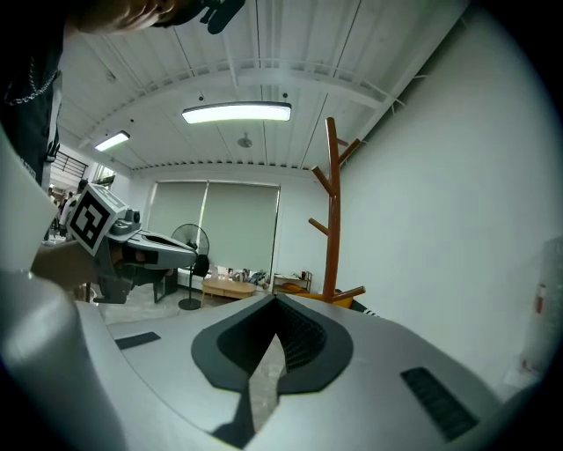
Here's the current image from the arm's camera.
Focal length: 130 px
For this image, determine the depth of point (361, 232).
Approx. 1.52 m
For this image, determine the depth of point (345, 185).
Approx. 2.06 m
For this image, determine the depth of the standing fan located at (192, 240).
Approx. 1.98 m
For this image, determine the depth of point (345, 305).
Approx. 1.36 m
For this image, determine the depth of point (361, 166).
Approx. 1.61 m
